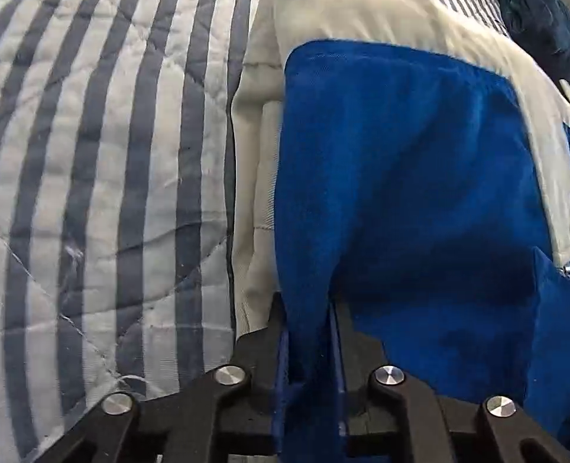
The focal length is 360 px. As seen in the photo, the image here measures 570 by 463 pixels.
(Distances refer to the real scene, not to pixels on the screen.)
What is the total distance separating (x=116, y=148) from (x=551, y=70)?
1.776 ft

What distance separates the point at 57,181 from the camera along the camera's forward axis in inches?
4.80

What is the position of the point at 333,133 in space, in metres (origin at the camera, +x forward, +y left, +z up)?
(0.112, -0.015, 0.031)

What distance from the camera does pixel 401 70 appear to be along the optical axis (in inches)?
4.75

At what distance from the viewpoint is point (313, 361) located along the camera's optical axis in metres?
0.10

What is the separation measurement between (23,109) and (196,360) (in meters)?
0.13

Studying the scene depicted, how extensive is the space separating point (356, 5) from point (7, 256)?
0.17 metres

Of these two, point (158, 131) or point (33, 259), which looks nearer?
point (33, 259)

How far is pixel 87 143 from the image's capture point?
0.13 m

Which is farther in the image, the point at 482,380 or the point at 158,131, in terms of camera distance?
the point at 158,131

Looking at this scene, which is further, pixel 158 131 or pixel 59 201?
pixel 158 131

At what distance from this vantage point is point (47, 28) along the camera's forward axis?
0.442 feet

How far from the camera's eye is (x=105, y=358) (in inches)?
4.43

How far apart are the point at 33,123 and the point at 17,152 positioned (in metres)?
0.01

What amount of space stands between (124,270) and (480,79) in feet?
0.54

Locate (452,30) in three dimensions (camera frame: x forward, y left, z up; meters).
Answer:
(0.135, -0.075, 0.091)

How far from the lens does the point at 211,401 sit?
0.230 feet

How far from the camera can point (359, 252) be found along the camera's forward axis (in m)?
0.12

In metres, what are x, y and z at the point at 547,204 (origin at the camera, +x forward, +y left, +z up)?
(0.132, -0.117, 0.011)

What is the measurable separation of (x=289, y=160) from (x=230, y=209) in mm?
45

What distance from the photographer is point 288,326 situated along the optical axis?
0.347 ft
